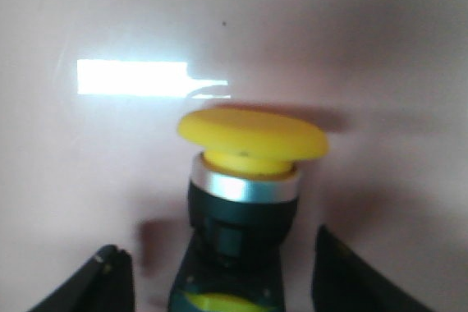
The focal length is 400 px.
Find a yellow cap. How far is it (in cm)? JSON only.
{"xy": [245, 142], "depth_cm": 9.4}
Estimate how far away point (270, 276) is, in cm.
10.3
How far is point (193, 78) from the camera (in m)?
0.130
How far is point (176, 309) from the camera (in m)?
0.101
